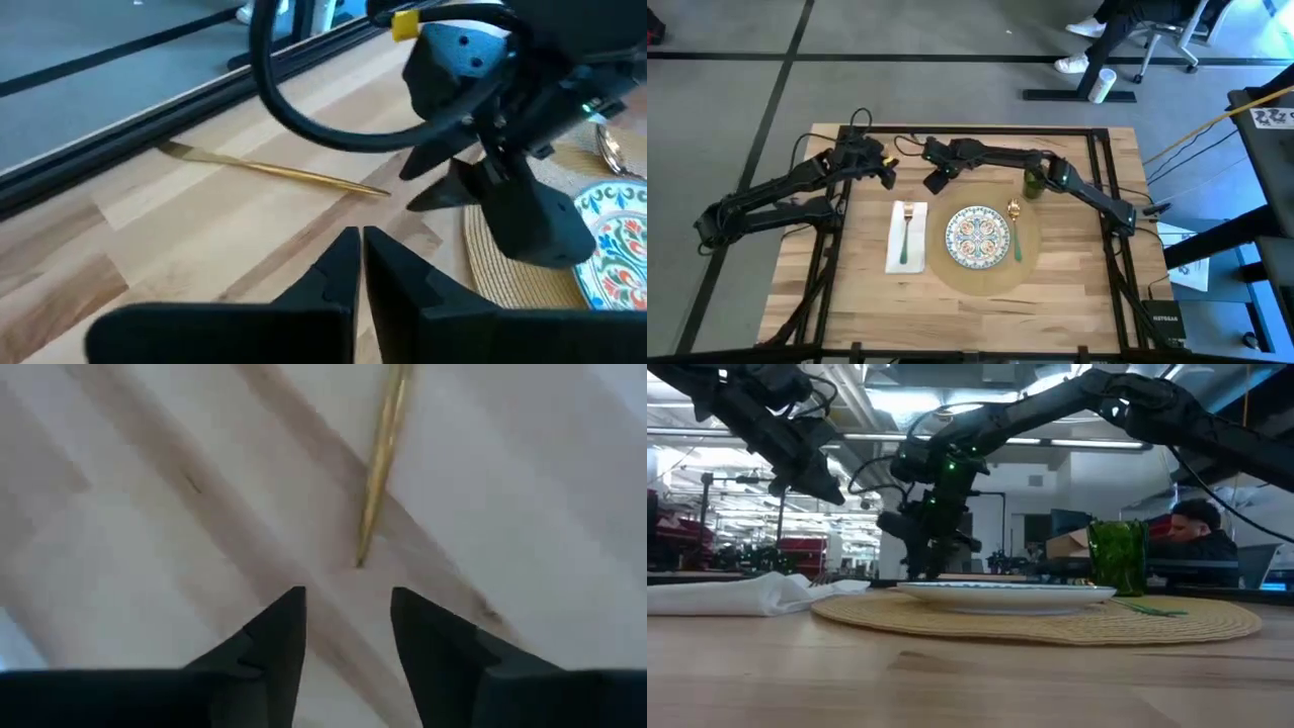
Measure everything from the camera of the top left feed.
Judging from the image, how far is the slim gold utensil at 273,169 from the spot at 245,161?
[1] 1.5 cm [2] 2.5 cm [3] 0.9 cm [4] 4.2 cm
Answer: 2
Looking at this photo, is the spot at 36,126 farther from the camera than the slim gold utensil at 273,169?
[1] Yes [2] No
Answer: 1
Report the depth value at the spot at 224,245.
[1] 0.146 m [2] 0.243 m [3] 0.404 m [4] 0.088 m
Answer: 2
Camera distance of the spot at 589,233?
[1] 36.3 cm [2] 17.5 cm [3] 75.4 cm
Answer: 2
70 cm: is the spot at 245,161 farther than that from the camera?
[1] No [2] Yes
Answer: 1
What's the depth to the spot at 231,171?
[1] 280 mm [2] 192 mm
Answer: 1
